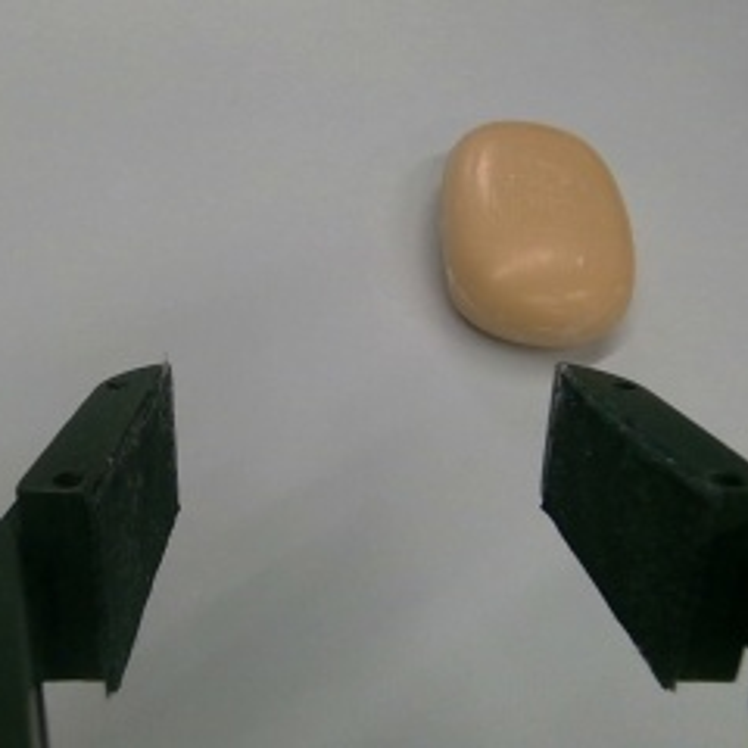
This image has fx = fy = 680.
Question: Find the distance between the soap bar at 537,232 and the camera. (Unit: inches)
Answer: 7.7 in

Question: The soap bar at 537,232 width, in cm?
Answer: 5.6 cm

